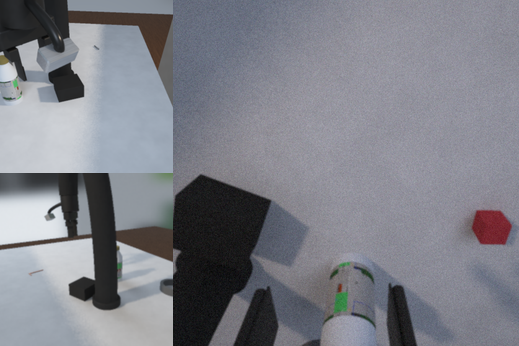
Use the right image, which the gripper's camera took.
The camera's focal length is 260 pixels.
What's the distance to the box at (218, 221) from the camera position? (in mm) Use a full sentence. Seen from the camera, the box at (218, 221) lies at a depth of 249 mm.
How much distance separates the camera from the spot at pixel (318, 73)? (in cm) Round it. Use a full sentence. From where the picture was taken, the spot at pixel (318, 73) is about 22 cm away.
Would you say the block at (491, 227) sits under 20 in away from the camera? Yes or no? yes
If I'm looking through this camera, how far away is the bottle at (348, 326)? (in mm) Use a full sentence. The bottle at (348, 326) is at a depth of 234 mm.
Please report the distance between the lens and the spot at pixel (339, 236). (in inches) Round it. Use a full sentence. The spot at pixel (339, 236) is at a depth of 12 in.
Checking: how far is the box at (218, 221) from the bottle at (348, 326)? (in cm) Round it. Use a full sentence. As the crow flies, the box at (218, 221) to the bottle at (348, 326) is 16 cm.
